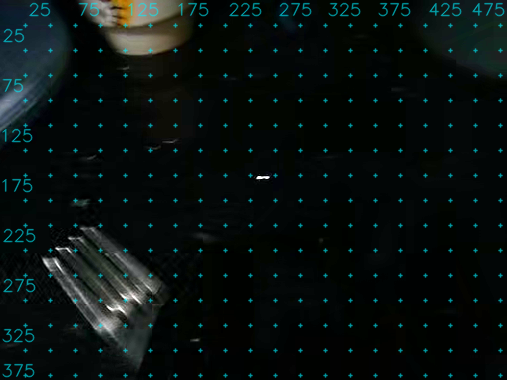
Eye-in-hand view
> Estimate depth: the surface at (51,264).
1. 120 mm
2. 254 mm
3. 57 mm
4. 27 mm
1
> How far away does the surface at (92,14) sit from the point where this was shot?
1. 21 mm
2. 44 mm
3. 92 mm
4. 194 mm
4
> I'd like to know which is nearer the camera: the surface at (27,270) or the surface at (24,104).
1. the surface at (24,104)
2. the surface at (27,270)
2
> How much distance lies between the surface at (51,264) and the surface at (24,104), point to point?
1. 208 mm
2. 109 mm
2
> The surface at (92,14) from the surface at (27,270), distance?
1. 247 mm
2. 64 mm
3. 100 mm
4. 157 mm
4
